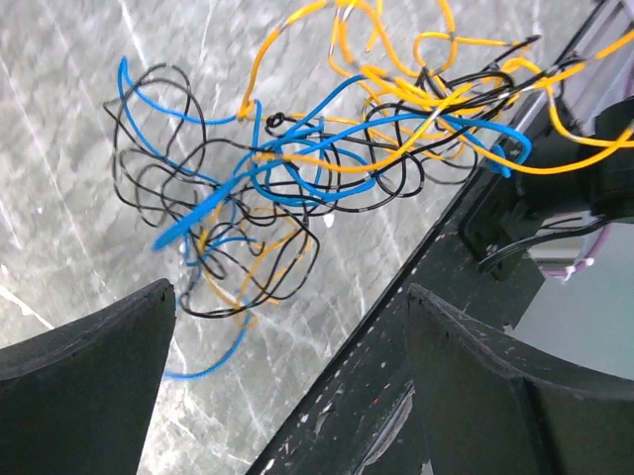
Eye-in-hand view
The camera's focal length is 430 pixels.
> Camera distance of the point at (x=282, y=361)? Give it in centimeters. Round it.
30cm
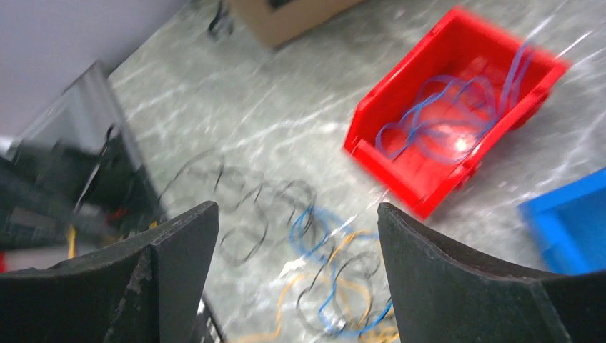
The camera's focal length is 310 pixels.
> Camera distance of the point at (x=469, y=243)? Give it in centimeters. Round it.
32cm
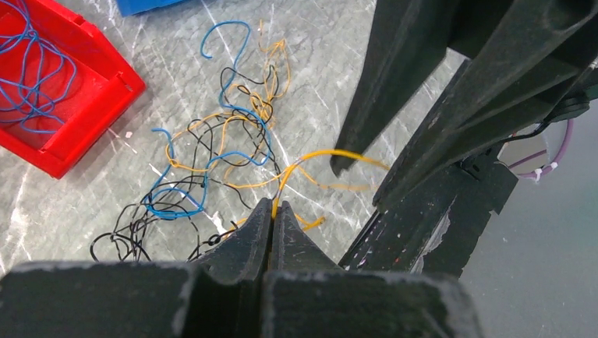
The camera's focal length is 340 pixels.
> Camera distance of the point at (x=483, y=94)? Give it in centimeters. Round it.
10cm
